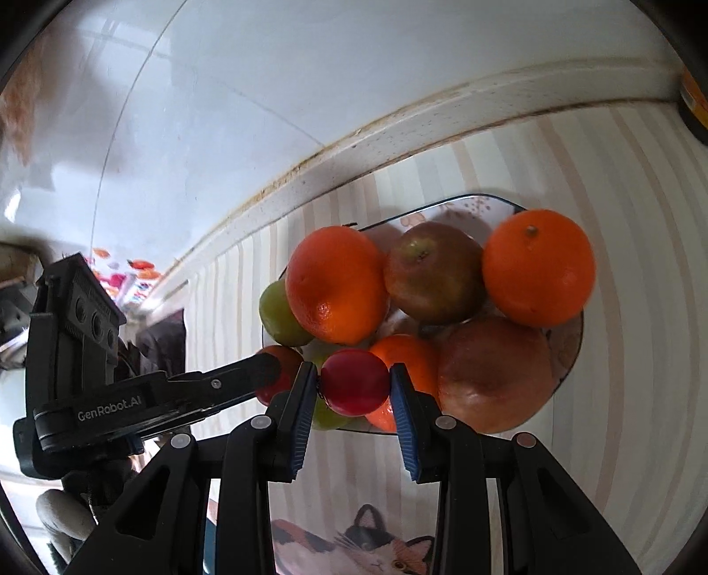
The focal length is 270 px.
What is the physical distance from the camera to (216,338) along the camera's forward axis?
0.398 m

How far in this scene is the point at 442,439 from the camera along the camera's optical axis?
0.232ft

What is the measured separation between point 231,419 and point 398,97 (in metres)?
0.438

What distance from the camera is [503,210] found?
15.3 centimetres

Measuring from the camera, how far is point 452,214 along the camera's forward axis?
0.177m

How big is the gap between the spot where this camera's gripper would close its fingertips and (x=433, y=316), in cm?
5.8

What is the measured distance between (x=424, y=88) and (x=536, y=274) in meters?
0.172

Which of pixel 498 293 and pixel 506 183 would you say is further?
pixel 506 183

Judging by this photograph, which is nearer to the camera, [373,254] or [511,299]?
[511,299]

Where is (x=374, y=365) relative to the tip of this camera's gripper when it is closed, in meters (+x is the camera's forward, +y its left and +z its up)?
(-0.014, -0.008, 0.009)

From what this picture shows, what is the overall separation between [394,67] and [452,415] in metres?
0.230

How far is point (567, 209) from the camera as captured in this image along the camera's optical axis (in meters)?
0.145

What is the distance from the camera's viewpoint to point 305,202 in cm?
30.5

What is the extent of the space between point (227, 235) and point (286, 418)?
34.2cm

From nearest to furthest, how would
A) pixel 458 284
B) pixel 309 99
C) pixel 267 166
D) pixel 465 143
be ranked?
pixel 458 284
pixel 309 99
pixel 465 143
pixel 267 166

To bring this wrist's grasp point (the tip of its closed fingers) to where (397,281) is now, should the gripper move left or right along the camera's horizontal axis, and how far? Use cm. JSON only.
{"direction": "right", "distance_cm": 2.5}

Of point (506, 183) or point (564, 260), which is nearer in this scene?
point (564, 260)

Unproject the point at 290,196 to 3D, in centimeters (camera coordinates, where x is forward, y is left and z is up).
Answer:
(28.9, 7.0, 11.8)

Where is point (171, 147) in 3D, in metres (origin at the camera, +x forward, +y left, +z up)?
(0.186, 0.169, 0.144)

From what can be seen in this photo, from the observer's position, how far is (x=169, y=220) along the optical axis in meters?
0.306

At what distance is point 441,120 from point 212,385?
0.824ft

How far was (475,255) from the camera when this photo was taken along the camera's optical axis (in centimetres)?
13.7

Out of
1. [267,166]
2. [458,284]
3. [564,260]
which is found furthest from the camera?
[267,166]

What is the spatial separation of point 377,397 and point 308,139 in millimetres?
225

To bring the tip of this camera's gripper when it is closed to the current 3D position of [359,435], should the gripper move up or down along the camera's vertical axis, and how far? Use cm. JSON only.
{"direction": "down", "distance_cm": 8.4}

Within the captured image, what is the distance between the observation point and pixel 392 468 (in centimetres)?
20.2

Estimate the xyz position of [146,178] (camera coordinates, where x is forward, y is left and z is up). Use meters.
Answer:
(0.214, 0.224, 0.133)
